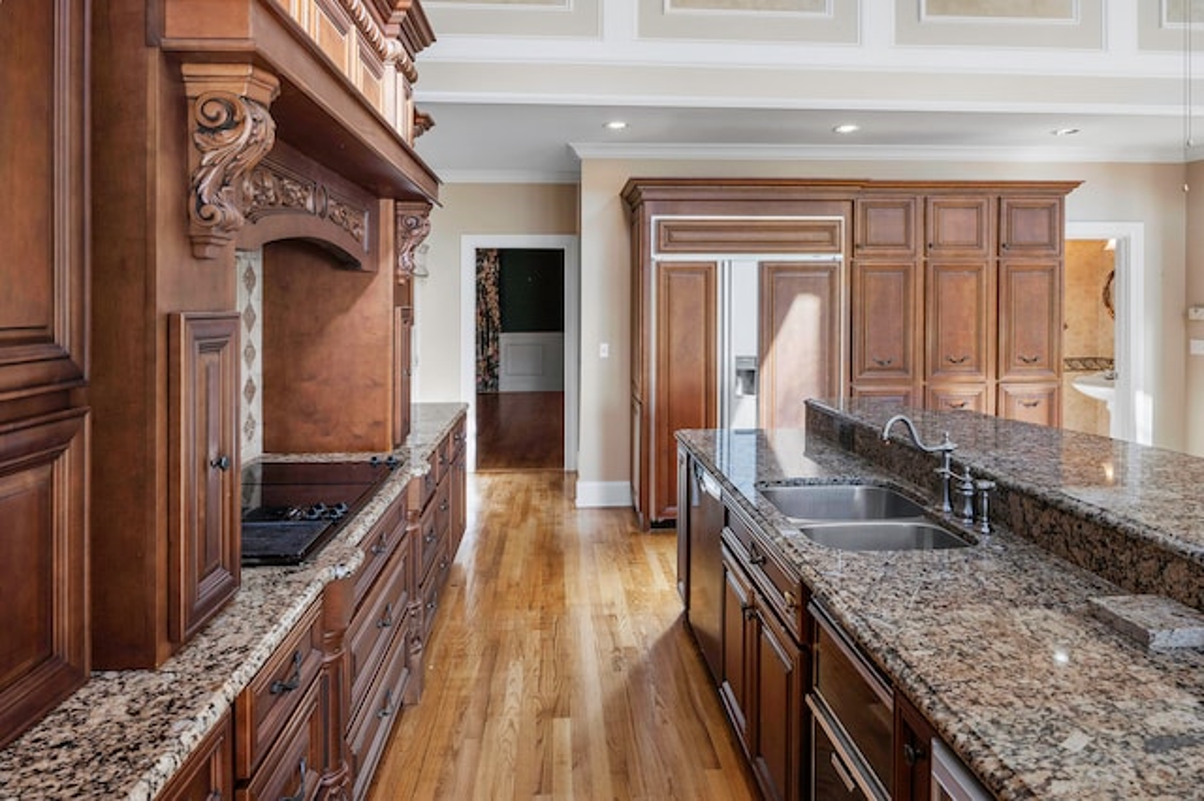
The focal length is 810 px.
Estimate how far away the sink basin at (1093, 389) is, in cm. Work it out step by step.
Edge pixels: (1071, 385), (1115, 385)
Real size: about 34.5 cm
Apparent size = 1115 - 1071 = 44 px
Depth = focal length * real size / apparent size = 810 * 34.5 / 44 = 635.1 cm
